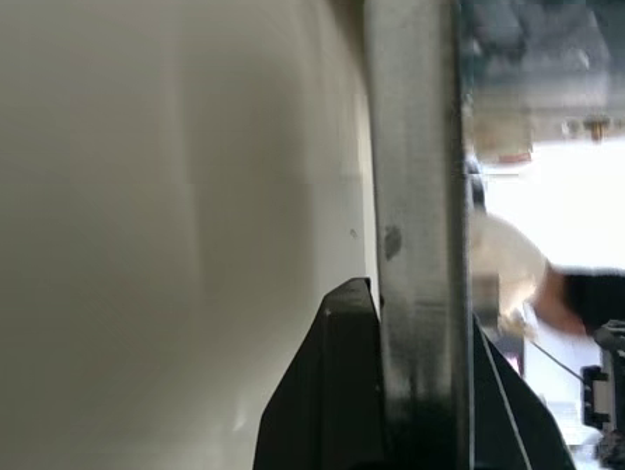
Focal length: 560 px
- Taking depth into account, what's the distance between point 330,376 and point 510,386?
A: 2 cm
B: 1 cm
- A: 2 cm
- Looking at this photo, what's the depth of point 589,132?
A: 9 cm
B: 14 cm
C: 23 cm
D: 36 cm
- D: 36 cm
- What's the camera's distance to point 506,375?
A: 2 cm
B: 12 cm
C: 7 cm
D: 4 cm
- C: 7 cm
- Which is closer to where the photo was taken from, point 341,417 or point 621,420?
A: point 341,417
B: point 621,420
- A: point 341,417
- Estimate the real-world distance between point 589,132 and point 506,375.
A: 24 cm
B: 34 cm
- B: 34 cm
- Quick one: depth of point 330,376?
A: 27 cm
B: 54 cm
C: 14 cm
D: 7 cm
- D: 7 cm
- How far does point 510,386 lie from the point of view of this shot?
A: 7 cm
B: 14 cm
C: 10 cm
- A: 7 cm
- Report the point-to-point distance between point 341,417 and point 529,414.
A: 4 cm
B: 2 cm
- B: 2 cm
